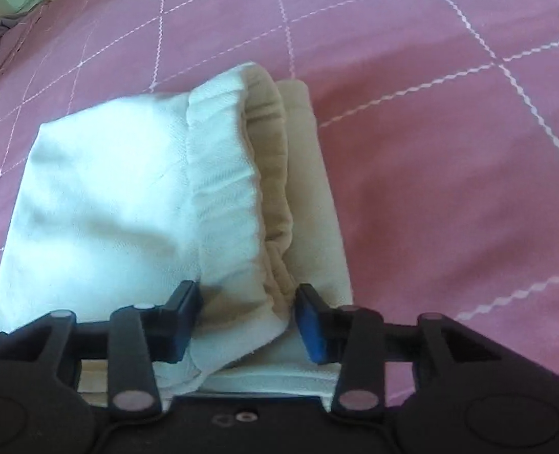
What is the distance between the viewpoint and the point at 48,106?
47.1 centimetres

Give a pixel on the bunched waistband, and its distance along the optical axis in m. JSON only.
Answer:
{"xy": [227, 181], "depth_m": 0.164}

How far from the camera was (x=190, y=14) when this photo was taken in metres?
0.410

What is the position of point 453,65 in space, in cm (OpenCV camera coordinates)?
(12.2, -10.8, 22.7)

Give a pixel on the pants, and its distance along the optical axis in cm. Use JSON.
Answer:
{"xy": [113, 207], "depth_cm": 21.5}

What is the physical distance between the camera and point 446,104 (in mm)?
214

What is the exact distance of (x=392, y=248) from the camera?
0.186 meters

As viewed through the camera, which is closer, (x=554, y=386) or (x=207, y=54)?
(x=554, y=386)

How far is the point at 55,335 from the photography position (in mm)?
75

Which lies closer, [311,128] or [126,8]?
[311,128]

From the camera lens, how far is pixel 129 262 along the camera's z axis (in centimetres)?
19.1

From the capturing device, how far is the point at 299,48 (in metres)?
0.302

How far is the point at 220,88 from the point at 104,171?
104 millimetres

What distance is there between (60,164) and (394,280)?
0.823 ft

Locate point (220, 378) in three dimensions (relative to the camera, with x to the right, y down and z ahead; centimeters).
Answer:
(-2.3, 6.2, 14.6)

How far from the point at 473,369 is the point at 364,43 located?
271mm

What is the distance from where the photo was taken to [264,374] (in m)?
0.142

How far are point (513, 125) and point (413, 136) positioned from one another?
6.4 centimetres

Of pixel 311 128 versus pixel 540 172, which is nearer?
pixel 540 172
